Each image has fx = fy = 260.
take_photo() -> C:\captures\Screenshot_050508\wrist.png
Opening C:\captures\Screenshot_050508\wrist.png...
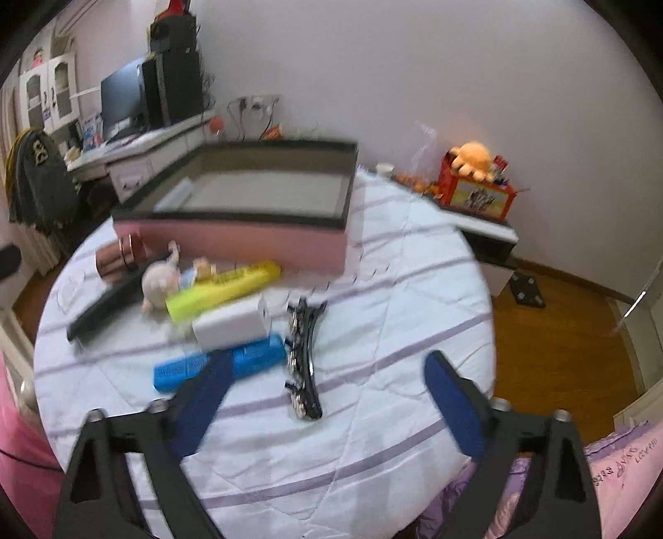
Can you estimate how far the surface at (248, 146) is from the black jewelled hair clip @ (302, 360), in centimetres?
36.3

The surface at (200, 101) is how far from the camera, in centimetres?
89.3

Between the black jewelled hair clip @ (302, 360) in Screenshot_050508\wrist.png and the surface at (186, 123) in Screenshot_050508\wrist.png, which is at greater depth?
surface at (186, 123) in Screenshot_050508\wrist.png

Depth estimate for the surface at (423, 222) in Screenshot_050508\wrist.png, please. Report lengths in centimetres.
29.4

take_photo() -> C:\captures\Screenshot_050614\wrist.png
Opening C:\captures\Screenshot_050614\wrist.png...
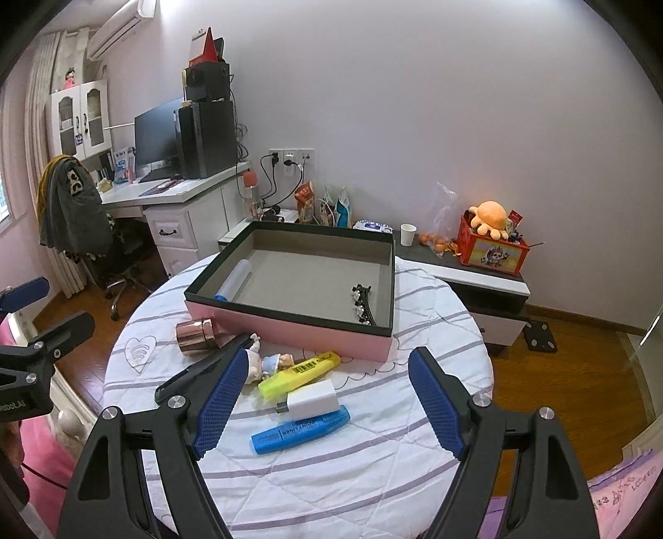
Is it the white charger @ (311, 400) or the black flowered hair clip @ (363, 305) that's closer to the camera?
white charger

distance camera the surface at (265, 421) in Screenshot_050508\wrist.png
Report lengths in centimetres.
14.0

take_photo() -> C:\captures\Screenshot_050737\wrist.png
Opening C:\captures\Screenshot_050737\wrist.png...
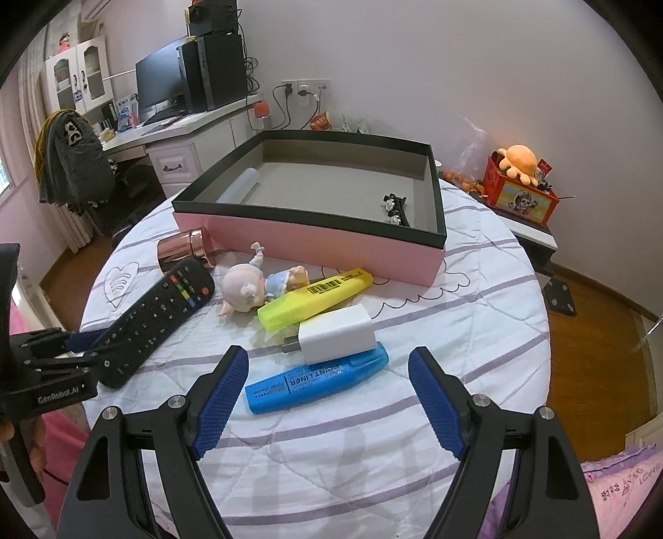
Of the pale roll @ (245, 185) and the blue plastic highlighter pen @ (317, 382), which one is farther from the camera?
pale roll

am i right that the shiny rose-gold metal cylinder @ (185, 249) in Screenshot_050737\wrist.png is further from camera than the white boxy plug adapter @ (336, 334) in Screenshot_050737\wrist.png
Yes

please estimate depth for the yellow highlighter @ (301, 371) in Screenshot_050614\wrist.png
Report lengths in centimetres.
26.6

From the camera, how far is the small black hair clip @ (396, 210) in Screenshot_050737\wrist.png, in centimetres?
27.5

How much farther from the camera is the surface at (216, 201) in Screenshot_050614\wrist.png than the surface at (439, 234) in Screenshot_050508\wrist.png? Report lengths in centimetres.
78.7

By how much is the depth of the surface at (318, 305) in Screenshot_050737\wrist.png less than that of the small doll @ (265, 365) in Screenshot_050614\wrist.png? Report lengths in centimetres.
8.1

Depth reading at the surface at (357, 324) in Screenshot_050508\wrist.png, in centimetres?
19.3

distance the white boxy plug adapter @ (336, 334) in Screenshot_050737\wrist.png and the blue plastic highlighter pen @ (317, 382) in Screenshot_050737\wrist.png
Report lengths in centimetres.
3.5

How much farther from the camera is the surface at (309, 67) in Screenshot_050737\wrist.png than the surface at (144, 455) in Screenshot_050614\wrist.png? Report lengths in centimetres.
67.6

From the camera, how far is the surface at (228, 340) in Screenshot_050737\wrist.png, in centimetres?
19.3

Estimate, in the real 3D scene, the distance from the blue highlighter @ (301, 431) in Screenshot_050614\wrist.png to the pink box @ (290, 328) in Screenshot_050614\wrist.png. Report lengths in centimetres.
12.2

